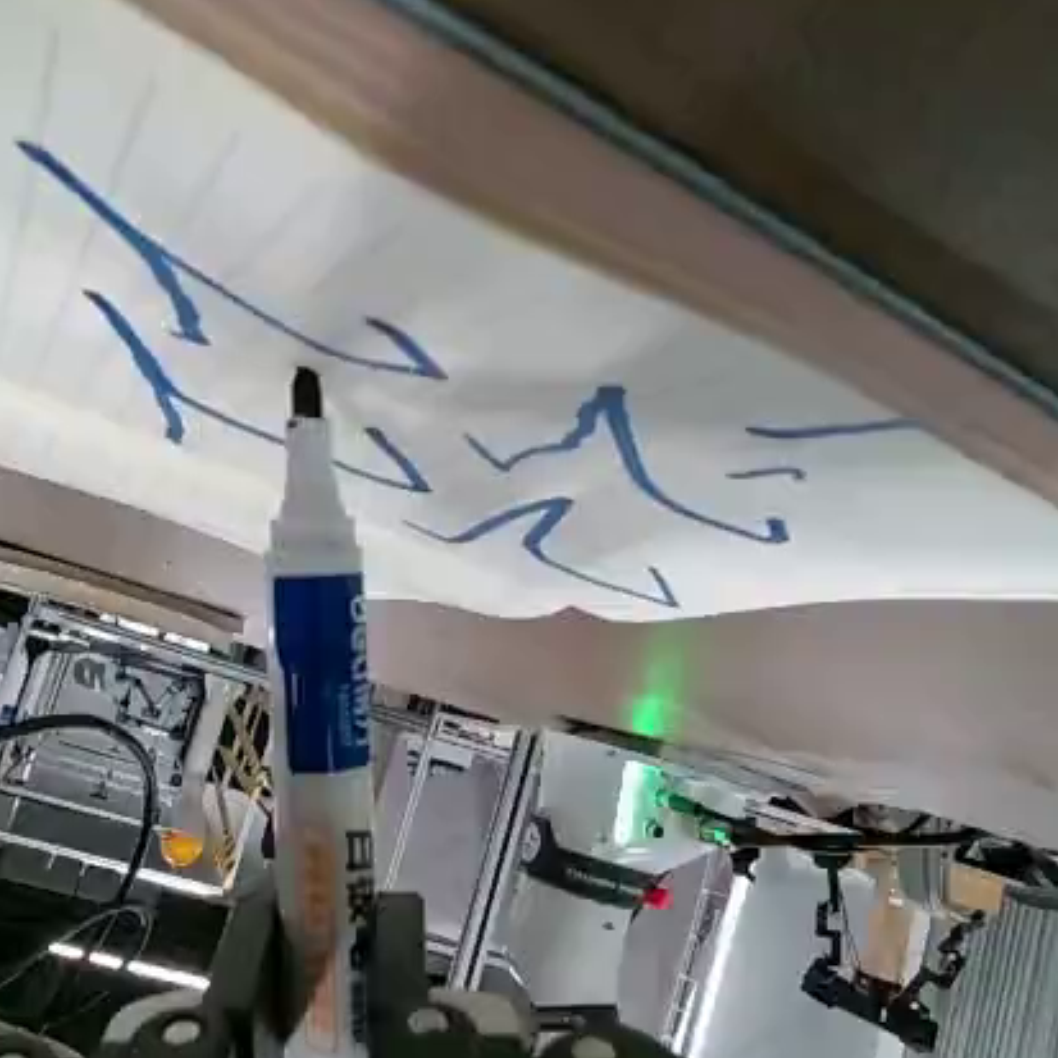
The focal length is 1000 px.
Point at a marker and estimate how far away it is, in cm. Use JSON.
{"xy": [316, 569], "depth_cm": 13.0}
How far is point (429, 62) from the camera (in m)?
0.073
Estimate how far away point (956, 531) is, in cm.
12.8
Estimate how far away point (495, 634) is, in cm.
43.7
